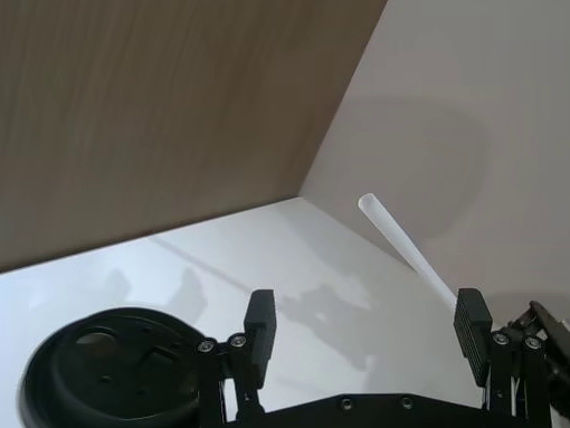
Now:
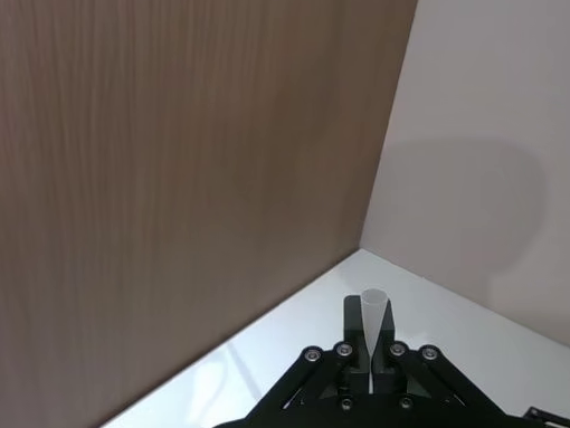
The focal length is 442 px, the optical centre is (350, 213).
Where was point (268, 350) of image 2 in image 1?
[197, 253]
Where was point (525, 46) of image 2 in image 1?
[498, 23]
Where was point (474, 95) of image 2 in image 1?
[442, 60]
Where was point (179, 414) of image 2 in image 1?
[92, 282]
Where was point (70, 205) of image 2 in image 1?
out of view
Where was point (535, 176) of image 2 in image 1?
[483, 147]
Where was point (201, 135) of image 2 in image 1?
out of view
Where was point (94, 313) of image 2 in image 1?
[26, 123]
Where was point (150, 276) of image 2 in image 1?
[98, 112]
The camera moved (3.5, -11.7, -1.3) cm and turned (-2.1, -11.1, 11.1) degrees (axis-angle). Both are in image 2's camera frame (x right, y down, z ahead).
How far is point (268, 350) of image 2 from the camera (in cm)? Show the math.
Match in image 1: (197, 253)
Lens distortion: small
Corrected for the turn = (197, 253) rotated by (2.1, 11.1, -11.1) degrees = (296, 255)
Parallax in y = 255 - 350 = -95 px
Pixels from centre = 255 - 213 = 42 px
Depth = (focal length * move down - pixels from centre * move ahead) / parallax = (442 * (-11.7) - 42 * (-1.3)) / (-95) = (-5171.4 - (-54.6)) / (-95) = -5116.8 / (-95) = 53.9 cm
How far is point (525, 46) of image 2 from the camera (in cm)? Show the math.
Match in image 1: (498, 23)
Lens distortion: small
Corrected for the turn = (498, 23) rotated by (2.1, 11.1, -11.1) degrees = (558, -50)
Parallax in y = -50 - 46 = -96 px
Pixels from centre = -50 - 213 = -263 px
Depth = (focal length * move down - pixels from centre * move ahead) / parallax = (442 * (-11.7) - (-263) * (-1.3)) / (-96) = (-5171.4 - 341.9) / (-96) = -5513.3 / (-96) = 57.4 cm
